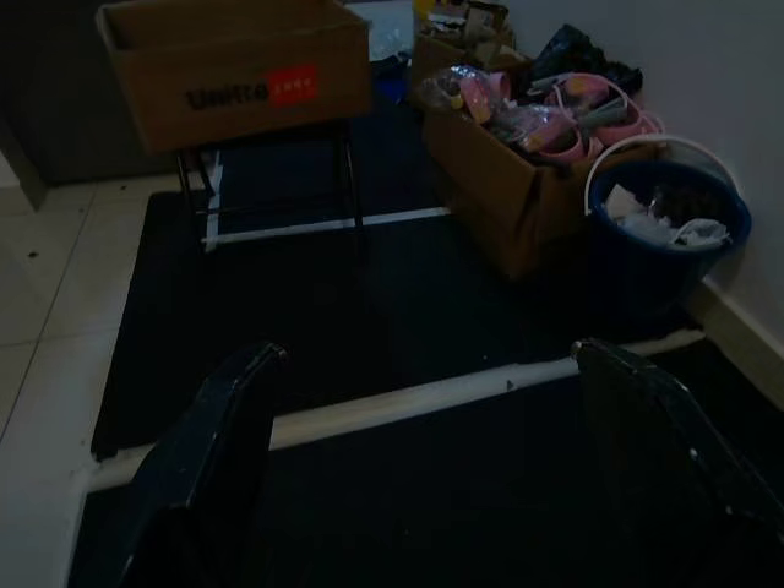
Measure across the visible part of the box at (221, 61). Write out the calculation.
True span ≈ 42.5 cm
Edge pixels: (121, 80), (366, 36)
Span in pixels = √((366 − 121)² + (80 − 36)²) = 249 px
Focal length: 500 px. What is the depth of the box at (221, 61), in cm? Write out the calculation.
Distance = focal length × true span ÷ span in pixels = 500 × 42.5 ÷ 249 = 85.3 cm
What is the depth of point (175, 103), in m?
0.849
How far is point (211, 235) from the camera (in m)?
1.330
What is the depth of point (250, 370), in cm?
8.9
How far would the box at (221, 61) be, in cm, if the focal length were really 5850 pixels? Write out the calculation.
Distance = focal length × true span ÷ span in pixels = 5850 × 42.5 ÷ 249 = 998.5 cm
